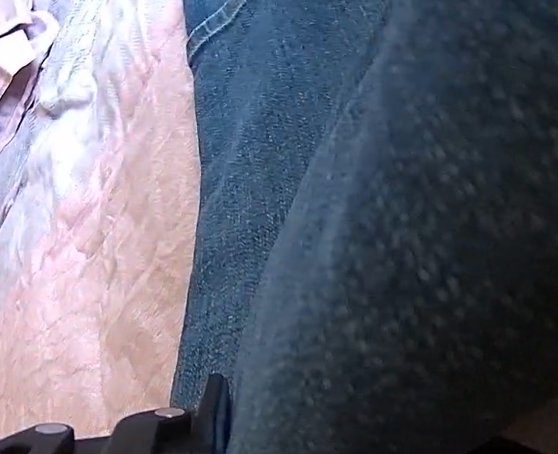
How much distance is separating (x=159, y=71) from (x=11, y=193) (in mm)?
638

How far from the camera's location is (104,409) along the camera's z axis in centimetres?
37.4

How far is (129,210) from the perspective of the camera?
1.392 ft

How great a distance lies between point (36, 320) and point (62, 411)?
0.18 metres

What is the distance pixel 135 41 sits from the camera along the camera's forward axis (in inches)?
20.03

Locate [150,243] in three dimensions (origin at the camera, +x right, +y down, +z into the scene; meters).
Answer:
(-0.089, 0.011, 0.374)

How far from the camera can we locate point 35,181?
2.427ft

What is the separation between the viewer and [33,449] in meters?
0.09

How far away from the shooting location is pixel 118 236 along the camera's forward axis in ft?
1.44

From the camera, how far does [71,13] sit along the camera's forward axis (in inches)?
33.21

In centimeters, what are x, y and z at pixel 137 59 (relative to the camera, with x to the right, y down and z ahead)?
(-13.1, -15.9, 49.0)

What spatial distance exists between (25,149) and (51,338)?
519 millimetres

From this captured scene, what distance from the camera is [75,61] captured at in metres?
0.75

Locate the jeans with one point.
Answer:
(263, 33)
